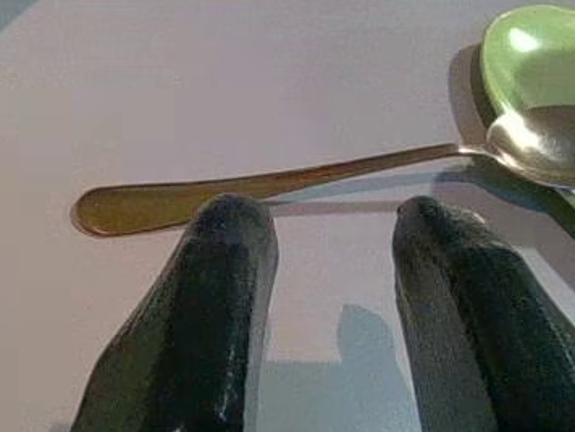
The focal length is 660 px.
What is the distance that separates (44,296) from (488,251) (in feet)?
0.39

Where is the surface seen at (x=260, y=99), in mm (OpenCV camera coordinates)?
(-10, -44, 247)

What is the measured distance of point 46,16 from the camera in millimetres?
262

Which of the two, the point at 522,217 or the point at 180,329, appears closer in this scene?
the point at 180,329

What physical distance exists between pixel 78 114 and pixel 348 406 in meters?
0.13

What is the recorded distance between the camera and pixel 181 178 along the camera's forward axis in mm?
204

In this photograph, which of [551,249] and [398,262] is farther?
[551,249]

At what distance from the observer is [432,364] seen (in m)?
0.09

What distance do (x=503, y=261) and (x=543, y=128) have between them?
17.2cm

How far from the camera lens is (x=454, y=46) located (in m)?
0.31

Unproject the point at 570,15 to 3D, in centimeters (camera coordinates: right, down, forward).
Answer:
(14.4, -10.2, 32.3)

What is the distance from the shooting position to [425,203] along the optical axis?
97mm

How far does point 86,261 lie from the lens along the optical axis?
0.568ft

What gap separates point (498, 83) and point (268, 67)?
9.6 cm

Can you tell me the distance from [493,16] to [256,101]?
0.579 feet

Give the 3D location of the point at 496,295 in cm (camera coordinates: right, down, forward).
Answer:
(2.3, 0.9, 7.2)

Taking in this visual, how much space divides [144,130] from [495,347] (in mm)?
172

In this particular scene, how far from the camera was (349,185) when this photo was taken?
0.711ft

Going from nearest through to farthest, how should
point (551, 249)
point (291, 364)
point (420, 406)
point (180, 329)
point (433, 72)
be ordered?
point (180, 329) < point (420, 406) < point (291, 364) < point (551, 249) < point (433, 72)

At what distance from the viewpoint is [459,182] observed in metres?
0.23

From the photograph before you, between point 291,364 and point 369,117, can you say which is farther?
point 369,117

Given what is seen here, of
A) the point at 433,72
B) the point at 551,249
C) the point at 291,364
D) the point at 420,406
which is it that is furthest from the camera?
the point at 433,72

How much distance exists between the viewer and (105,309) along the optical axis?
0.16 m
